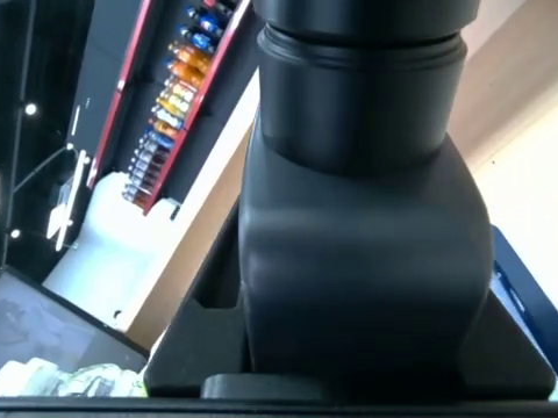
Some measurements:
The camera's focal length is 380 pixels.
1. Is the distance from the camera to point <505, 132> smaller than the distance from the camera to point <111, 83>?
yes
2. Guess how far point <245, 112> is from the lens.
32.7 cm
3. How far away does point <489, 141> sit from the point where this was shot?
29.8 cm
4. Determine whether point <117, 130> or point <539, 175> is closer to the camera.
point <539, 175>
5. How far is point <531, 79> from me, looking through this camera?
28.5 cm
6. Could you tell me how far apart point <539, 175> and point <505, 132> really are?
6.0 cm
